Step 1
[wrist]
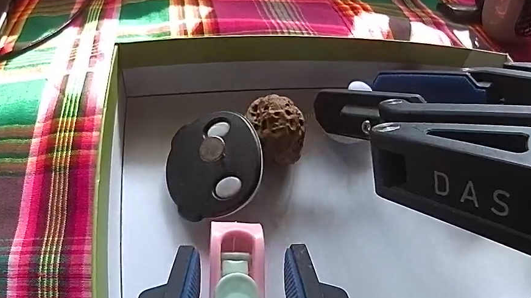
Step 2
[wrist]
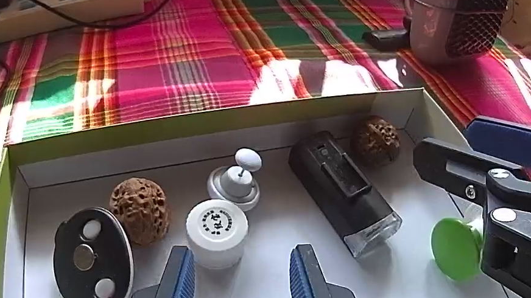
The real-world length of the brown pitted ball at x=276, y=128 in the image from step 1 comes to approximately 0.03 metres.
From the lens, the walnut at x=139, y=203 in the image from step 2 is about 0.15 metres away.
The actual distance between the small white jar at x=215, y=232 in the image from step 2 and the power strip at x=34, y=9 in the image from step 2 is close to 0.28 metres.
